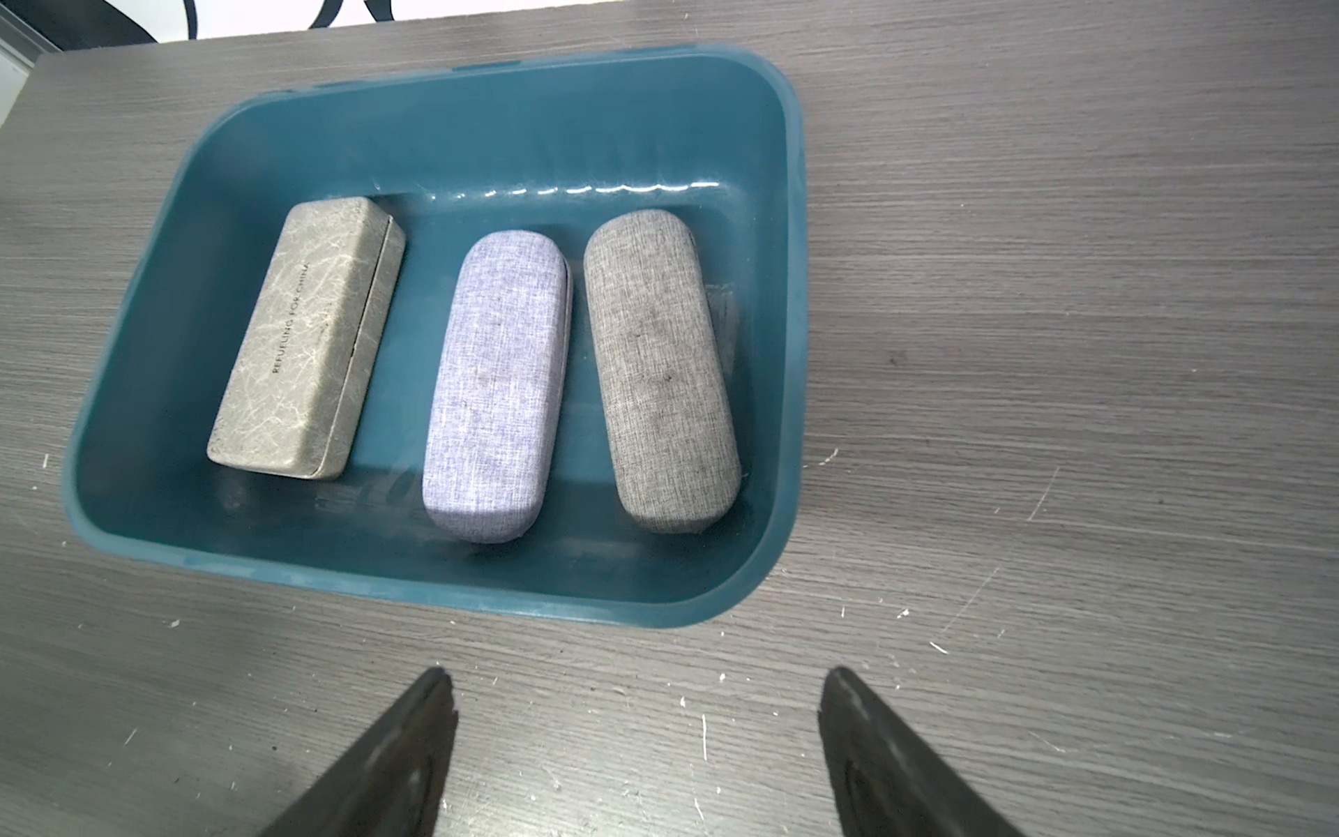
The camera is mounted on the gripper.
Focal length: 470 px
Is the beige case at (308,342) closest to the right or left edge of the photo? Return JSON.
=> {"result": "left"}
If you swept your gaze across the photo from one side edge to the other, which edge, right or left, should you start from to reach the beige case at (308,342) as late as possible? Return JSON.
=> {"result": "right"}
